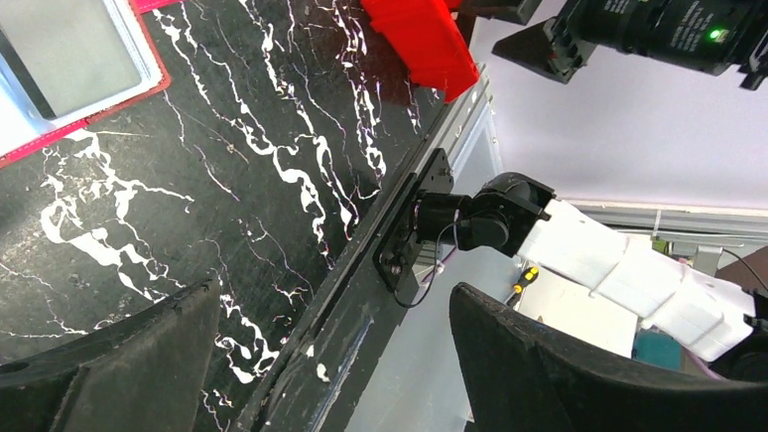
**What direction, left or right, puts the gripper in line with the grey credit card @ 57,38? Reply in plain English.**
Measured against the claw, the grey credit card @ 57,38 lies left.

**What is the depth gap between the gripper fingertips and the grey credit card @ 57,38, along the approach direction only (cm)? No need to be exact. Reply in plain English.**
Only counting the approach direction, the grey credit card @ 57,38 is forward of the fingertip plane by 12 centimeters.

